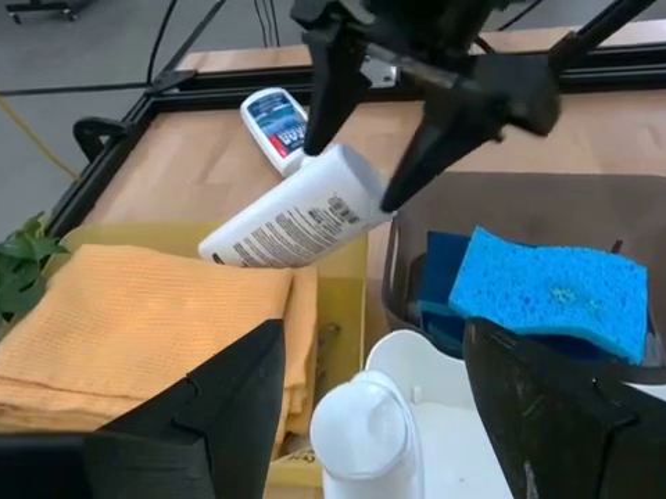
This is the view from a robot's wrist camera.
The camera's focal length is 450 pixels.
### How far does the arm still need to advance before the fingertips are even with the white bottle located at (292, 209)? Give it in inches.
7.1 in

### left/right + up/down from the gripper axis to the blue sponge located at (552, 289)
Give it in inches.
Right 4.6 in, down 2.0 in

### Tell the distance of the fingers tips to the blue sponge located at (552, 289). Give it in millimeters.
190 mm

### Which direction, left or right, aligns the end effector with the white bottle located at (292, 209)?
Left

